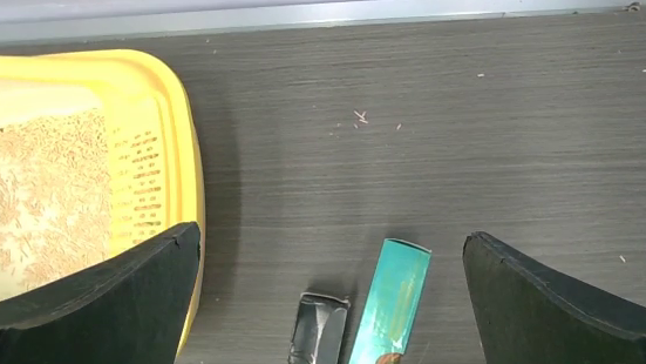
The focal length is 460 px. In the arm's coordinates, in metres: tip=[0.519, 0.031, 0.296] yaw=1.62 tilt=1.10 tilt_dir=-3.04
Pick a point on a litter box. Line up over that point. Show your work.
Litter box: at (153, 142)
Going straight down, the gripper lands at: (367, 269)
Error right in the image ≈ -0.161 m
Error up in the image ≈ 0.092 m
Image right, in the arm's axes = (cos(yaw), sin(yaw)) = (cos(1.62), sin(1.62)) = (-0.049, 0.999)
Image up, in the arm's axes = (-sin(yaw), cos(yaw)) = (-0.999, -0.049)
Move = error right * image right + error up * image up = -0.161 * (-0.049, 0.999) + 0.092 * (-0.999, -0.049) = (-0.084, -0.165) m
Target = tip + move = (0.519, 0.031) + (-0.084, -0.165) = (0.435, -0.134) m
Length of the move = sqrt((-0.084)^2 + (-0.165)^2) = 0.185 m
Lined up to begin with (within 0.02 m)? 0.185 >= 0.02, so no
